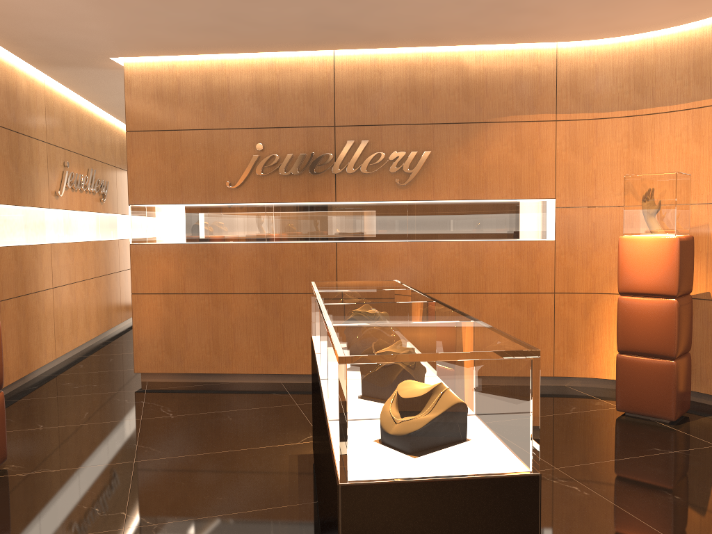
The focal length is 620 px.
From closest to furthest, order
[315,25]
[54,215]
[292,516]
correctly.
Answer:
1. [292,516]
2. [315,25]
3. [54,215]

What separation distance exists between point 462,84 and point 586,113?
121 centimetres

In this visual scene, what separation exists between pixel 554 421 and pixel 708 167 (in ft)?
8.40

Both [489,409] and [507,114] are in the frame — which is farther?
[507,114]

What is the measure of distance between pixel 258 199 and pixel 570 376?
11.7ft

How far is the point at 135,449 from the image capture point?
14.7ft

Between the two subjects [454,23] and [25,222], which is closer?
[454,23]

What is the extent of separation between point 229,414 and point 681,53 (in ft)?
16.6

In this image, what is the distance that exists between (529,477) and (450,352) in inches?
17.7

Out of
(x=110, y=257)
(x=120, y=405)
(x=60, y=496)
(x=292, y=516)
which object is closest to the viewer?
(x=292, y=516)

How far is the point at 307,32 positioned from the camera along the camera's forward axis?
5.42m

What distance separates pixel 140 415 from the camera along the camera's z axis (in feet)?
17.4

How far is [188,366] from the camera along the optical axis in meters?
6.39

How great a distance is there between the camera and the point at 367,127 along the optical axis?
6083mm

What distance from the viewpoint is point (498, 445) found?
1826 mm

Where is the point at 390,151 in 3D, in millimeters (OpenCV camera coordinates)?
(339, -1141, 6079)

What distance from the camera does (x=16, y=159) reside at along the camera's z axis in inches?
246

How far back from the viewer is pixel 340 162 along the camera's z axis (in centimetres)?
607

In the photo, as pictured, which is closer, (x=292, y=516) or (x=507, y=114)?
(x=292, y=516)

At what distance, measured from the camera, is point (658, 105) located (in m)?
5.59

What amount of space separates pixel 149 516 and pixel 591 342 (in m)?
4.34

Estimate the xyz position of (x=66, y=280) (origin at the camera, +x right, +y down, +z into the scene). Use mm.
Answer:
(-3550, 166, 7558)

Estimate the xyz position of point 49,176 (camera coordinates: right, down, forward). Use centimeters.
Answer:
(-352, -104, 709)
